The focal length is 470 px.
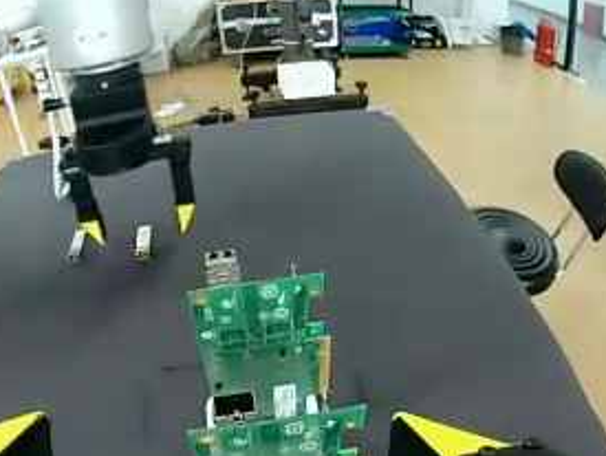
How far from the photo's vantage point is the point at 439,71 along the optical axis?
3.336m

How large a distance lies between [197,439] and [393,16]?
3966 mm

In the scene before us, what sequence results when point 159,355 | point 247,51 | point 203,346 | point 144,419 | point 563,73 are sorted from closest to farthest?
point 203,346
point 144,419
point 159,355
point 247,51
point 563,73

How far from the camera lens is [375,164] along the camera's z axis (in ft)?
2.026

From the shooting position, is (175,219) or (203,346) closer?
(203,346)

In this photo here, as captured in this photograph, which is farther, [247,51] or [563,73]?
[563,73]

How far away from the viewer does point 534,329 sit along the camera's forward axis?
37.2cm

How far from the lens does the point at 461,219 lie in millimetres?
511

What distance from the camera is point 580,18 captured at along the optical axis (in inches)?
134.94

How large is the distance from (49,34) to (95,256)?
0.247m

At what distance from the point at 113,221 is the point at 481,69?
360.9cm

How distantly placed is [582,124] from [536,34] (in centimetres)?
160.1

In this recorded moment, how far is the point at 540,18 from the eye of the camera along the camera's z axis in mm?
3684

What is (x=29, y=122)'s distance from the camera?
2.973 m

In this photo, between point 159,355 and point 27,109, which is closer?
point 159,355

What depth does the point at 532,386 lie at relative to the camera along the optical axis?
0.323 metres

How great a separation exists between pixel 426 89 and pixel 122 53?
2.958 m

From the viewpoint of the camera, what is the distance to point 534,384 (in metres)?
0.325

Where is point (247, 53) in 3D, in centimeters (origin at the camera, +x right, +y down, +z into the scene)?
(-37.0, -127.1, 320.7)

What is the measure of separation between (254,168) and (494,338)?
0.378m

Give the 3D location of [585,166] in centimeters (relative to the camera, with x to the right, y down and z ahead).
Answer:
(70.3, -16.0, 99.4)

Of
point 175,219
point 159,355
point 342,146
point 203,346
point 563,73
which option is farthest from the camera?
point 563,73

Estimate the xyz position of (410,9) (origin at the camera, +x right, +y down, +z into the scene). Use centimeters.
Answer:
(99.2, -190.4, 369.4)
